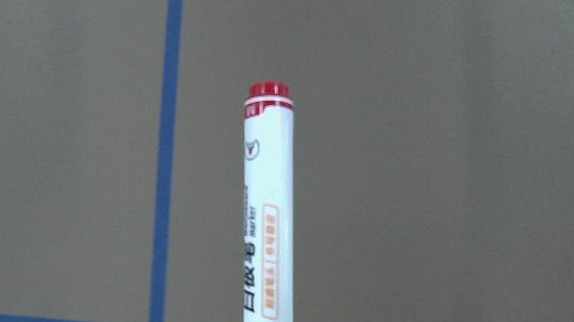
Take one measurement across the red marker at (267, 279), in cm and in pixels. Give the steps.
True size ≈ 1.3 cm
Opposite edges: (244, 279), (291, 279)
Apparent size = 291 - 244 = 47 px
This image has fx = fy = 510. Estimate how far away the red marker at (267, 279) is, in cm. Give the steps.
Depth = focal length · true size / apparent size = 510 · 1.3 / 47 = 14.1 cm
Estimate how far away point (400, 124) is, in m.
0.32
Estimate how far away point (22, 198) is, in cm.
34.0
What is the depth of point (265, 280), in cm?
13.4
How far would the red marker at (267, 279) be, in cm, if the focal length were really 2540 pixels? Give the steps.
Depth = focal length · true size / apparent size = 2540 · 1.3 / 47 = 70.3 cm
